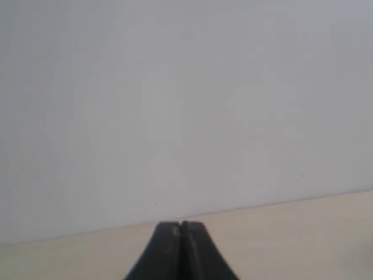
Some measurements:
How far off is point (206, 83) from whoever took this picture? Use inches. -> 25.1 in
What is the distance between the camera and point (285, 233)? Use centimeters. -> 61.0 cm
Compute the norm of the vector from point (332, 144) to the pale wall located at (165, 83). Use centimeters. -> 29.2 cm
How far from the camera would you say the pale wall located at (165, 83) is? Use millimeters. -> 631 mm
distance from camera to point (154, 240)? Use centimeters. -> 10.1 cm
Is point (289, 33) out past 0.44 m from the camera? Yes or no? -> yes
